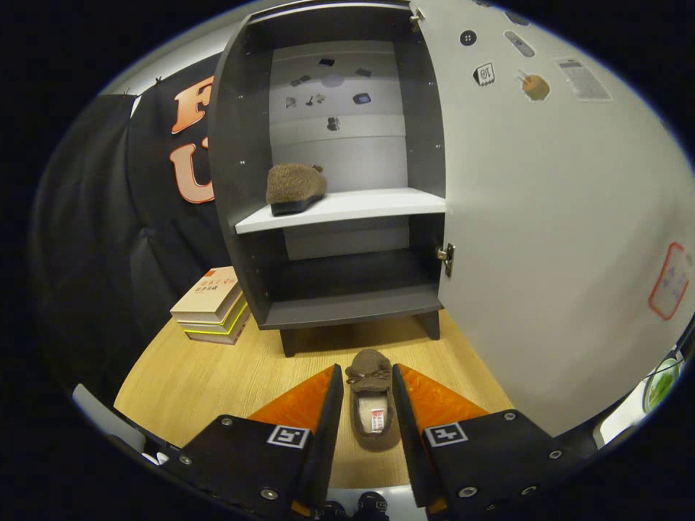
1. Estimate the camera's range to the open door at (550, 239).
About 0.14 metres from the camera.
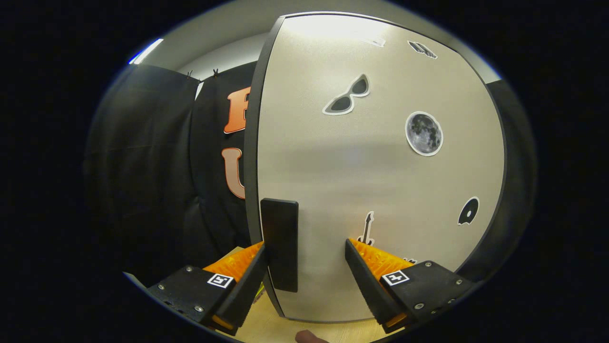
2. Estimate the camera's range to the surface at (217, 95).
About 0.70 metres from the camera.
